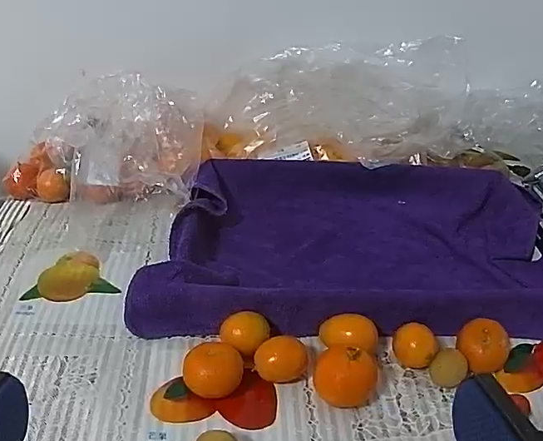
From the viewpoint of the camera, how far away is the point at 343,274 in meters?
0.430

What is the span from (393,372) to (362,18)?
1.334 feet

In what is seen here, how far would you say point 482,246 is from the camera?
1.525ft

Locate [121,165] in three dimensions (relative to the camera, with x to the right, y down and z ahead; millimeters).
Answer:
(-151, -57, 504)

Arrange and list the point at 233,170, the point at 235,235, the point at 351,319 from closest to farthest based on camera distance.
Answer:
the point at 351,319 < the point at 235,235 < the point at 233,170

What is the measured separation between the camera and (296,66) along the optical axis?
569 millimetres

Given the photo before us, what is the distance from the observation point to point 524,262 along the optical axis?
43.5 cm

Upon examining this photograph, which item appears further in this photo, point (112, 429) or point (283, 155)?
point (283, 155)

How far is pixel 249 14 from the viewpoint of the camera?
556mm

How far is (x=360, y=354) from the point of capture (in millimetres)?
317

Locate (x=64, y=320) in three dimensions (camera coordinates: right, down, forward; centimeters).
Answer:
(-16.3, 7.9, 37.6)

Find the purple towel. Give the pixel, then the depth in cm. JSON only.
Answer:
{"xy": [366, 247], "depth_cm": 46.2}

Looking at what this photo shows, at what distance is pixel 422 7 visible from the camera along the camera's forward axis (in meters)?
0.557

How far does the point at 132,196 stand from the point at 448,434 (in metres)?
0.375

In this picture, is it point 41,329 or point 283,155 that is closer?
point 41,329

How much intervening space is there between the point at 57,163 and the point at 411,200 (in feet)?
1.225

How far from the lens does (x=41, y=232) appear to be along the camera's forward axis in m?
0.474

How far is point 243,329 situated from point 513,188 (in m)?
0.339
